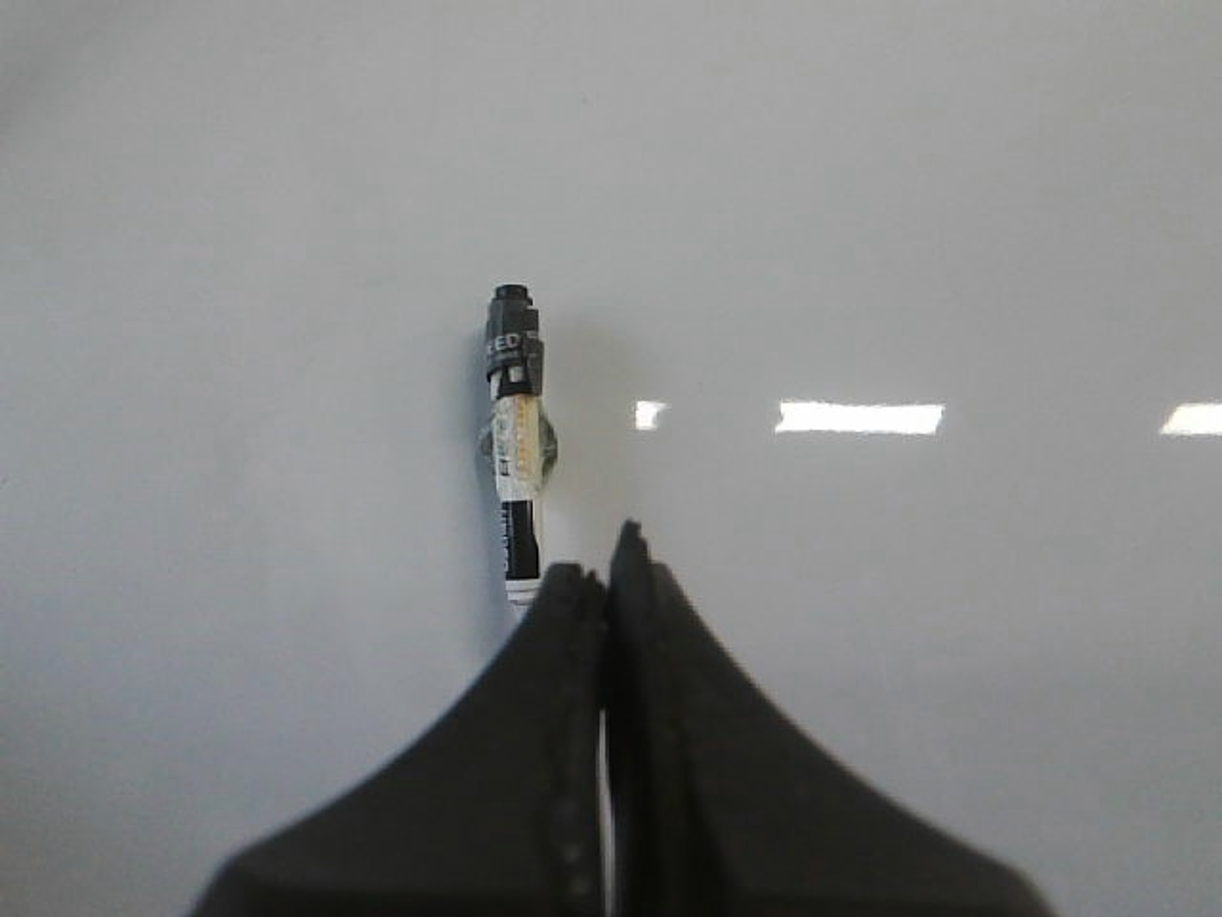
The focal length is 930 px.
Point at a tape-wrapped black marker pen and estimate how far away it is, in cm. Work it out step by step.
Location: (520, 430)
Edges: (491, 450), (554, 447)
Apparent span = sqrt((554 - 491)**2 + (450 - 447)**2) = 63 px
Real span ~ 2.5 cm
Depth = focal length * real span / apparent span = 930 * 2.5 / 63 = 36.9 cm
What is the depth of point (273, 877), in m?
0.054
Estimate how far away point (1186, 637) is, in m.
0.367
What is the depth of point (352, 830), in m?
0.062
